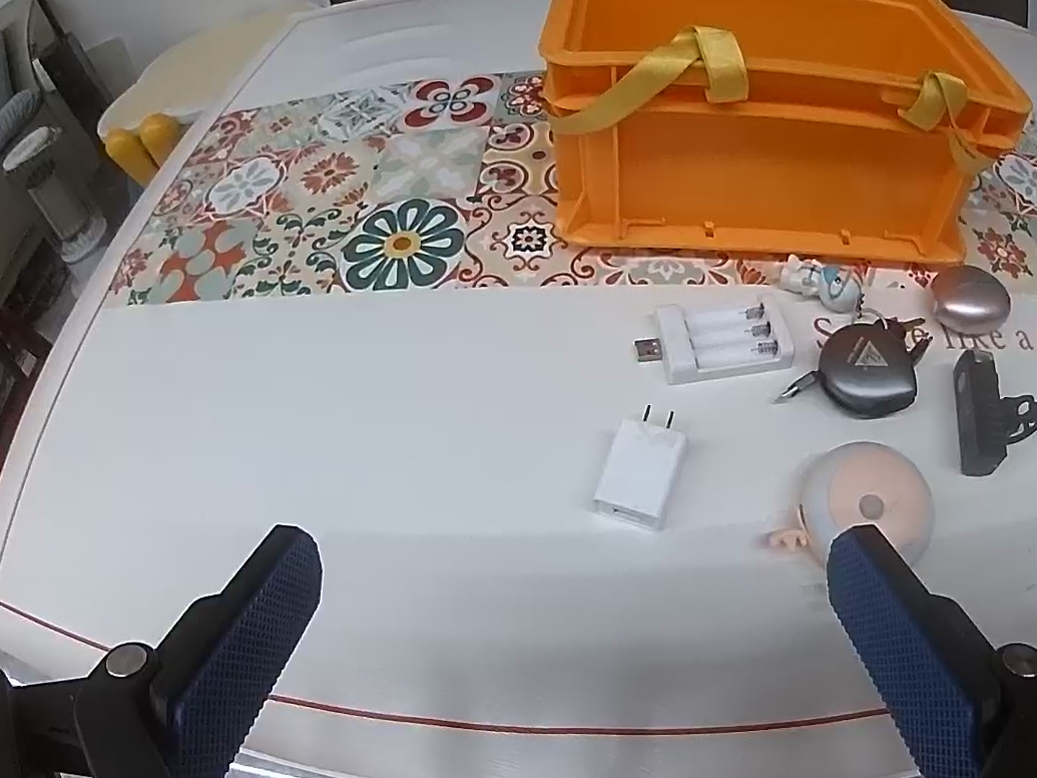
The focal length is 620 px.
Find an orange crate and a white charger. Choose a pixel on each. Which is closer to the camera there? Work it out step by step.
Orange crate: pixel (812, 165), depth ≈ 34.2 cm
White charger: pixel (644, 455), depth ≈ 29.6 cm
Depths: 29.6 < 34.2
Answer: white charger
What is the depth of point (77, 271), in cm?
146.7
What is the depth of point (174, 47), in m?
1.41
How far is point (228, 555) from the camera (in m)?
0.29
